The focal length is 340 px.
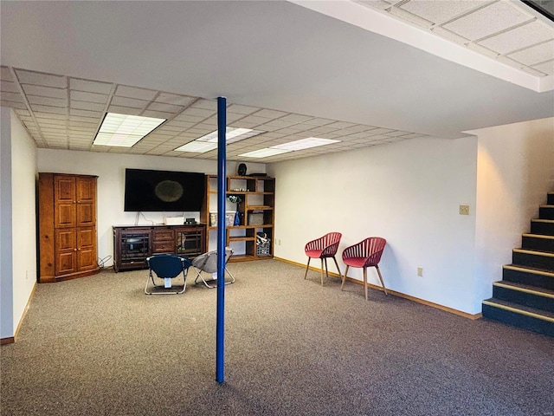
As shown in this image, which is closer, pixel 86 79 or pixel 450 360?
pixel 86 79

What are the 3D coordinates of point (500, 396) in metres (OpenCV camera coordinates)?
(1.70, 1.43, 2.59)

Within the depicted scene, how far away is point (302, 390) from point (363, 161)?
4.10m

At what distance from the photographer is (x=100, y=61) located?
2035 millimetres

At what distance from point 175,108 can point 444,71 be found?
2.39 metres

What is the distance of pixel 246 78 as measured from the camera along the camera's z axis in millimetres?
2334

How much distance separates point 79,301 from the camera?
473 cm

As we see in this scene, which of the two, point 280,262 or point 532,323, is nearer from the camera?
point 532,323

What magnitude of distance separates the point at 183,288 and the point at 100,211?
2.73 meters

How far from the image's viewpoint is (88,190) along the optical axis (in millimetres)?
6098

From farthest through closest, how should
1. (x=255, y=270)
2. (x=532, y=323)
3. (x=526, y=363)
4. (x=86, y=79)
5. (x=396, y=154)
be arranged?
(x=255, y=270) > (x=396, y=154) > (x=532, y=323) > (x=526, y=363) > (x=86, y=79)

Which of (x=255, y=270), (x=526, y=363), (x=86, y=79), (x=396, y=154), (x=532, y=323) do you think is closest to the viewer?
(x=86, y=79)

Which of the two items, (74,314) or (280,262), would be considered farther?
(280,262)

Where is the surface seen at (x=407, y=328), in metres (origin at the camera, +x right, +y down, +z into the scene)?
(1.50, 1.38, 3.93)

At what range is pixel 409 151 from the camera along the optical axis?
5105 mm

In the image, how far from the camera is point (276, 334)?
3.69 m

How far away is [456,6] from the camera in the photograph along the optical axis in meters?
1.68

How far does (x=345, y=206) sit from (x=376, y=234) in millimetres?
857

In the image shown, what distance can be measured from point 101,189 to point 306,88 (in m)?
5.64

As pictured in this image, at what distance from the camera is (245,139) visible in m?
5.03

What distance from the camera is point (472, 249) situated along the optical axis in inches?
170

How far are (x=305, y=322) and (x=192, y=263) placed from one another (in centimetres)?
232

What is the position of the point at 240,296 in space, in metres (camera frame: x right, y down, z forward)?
(-0.54, 1.31, 5.04)
